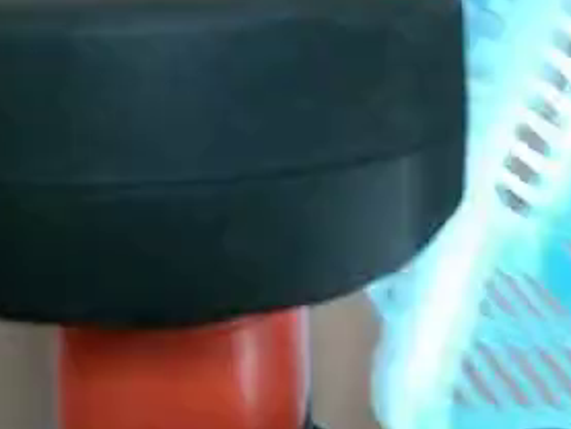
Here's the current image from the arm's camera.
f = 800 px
Let me know the depth of the barcode scanner located at (151, 71). Answer in a sentence. It's roughly 6.6 cm from the lens.
Tell me if pixel (398, 291) is nearer to the camera than 80 cm. yep
Pixel (561, 31) — depth? Tell me briefly. Maybe 28.7 cm.
Looking at this photo, would you say pixel (390, 145) is nearer to the camera than pixel (543, 50)? yep
the depth at pixel (66, 281)? Tell me briefly. Looks like 7.1 cm.
